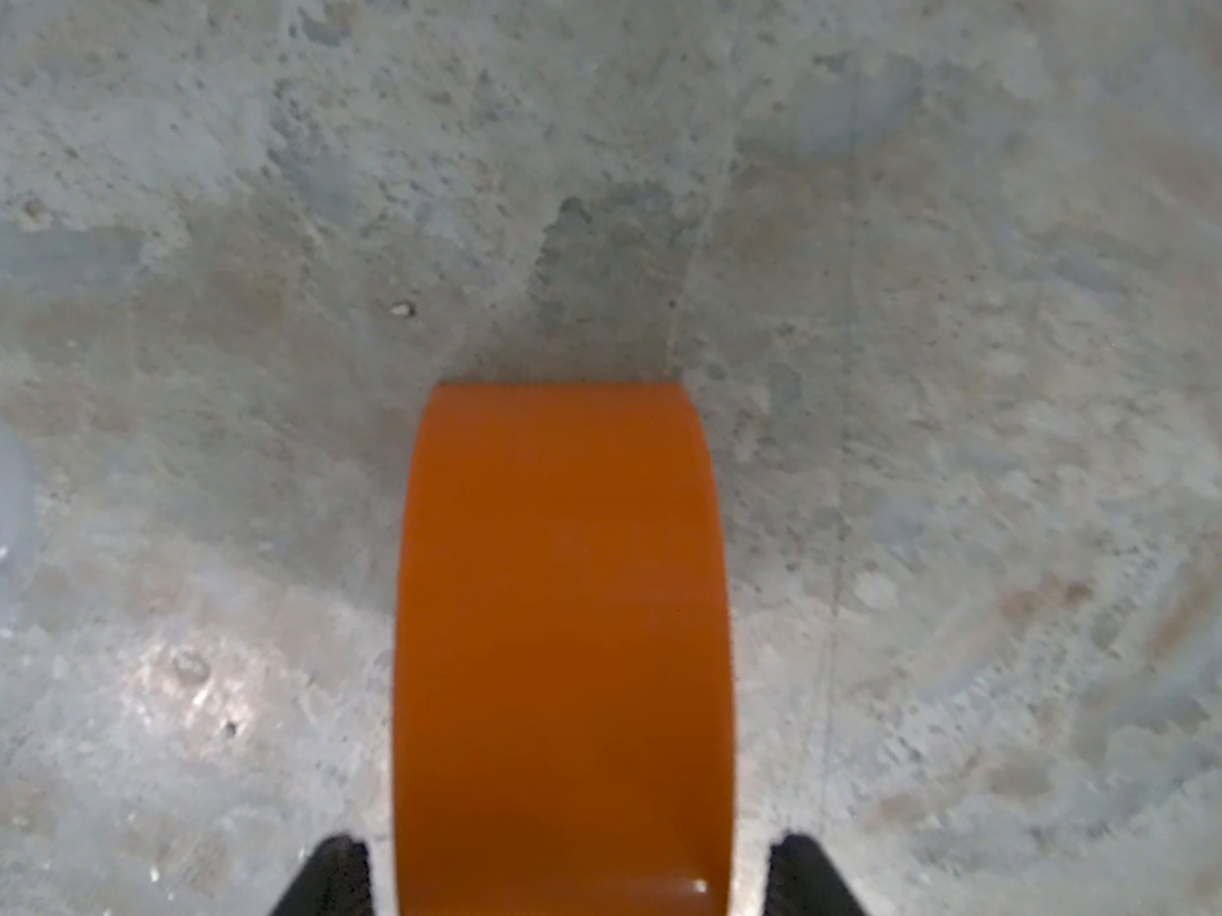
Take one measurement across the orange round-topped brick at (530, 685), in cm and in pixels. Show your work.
Actual span ~ 3.2 cm
Edge pixels: (394, 685), (731, 685)
Span in the image = 731 - 394 = 337 px
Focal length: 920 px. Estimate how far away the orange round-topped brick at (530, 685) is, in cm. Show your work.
Depth = focal length * actual span / span in the image = 920 * 3.2 / 337 = 8.7 cm
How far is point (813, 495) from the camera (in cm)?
11.8
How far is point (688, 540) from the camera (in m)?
0.091
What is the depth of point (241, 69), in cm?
10.7
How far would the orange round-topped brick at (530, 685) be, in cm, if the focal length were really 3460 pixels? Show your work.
Depth = focal length * actual span / span in the image = 3460 * 3.2 / 337 = 32.9 cm
